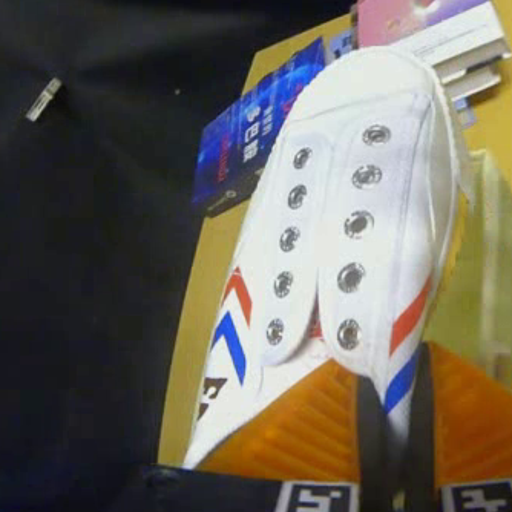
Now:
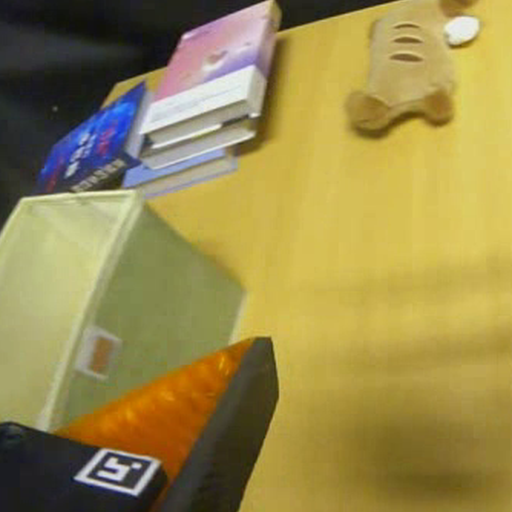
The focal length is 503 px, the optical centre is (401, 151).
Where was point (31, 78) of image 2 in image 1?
[148, 63]
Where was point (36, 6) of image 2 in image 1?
out of view
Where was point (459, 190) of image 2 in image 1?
out of view
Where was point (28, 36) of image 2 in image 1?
[140, 15]
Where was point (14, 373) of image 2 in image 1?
hidden
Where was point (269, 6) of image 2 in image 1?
out of view
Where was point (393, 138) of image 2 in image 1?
out of view
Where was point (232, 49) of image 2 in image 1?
out of view
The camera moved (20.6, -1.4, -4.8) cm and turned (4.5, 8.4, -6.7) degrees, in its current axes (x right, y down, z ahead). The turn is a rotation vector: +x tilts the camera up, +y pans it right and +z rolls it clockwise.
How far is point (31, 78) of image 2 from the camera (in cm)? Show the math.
In image 1: (148, 63)
Lens distortion: too large to triangulate
Depth by eye ~ 87.5 cm
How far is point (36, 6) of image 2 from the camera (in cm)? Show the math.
In image 1: out of view, so can't triangulate
Depth by eye ~ 74.3 cm
